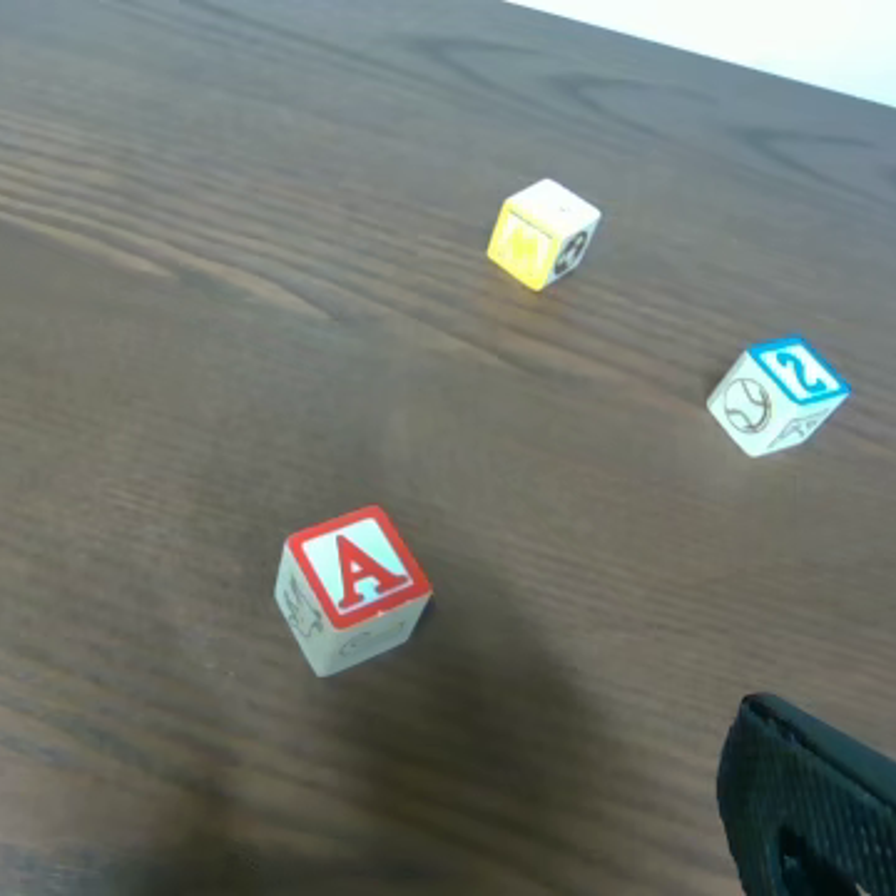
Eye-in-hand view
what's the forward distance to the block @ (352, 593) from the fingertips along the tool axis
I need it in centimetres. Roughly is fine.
It's 10 centimetres.
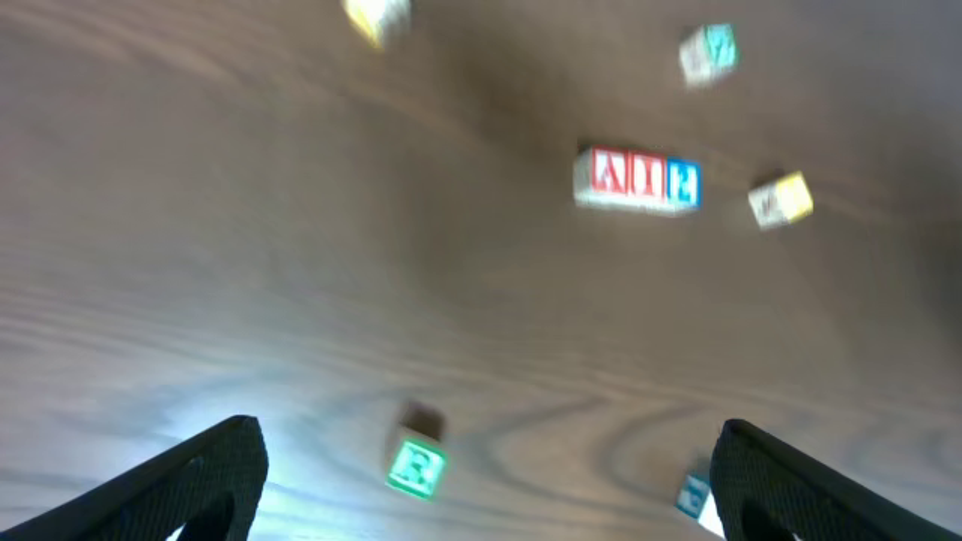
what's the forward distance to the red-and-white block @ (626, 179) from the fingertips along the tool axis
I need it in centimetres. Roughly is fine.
It's 27 centimetres.
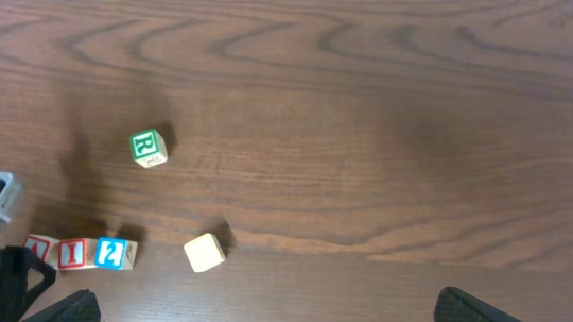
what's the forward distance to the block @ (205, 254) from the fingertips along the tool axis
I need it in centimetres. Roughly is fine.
It's 22 centimetres.
